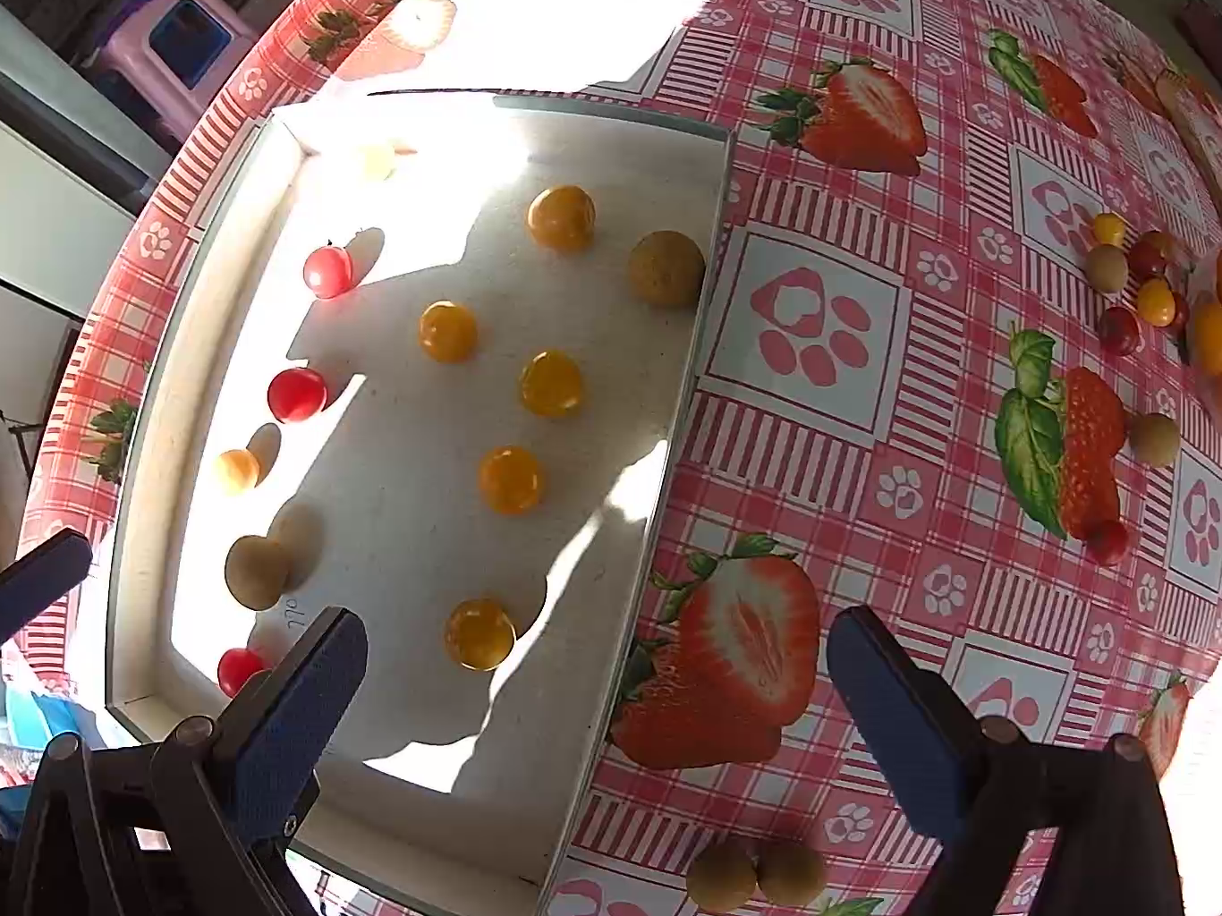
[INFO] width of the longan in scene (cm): 2.6
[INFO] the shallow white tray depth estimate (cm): 15.3
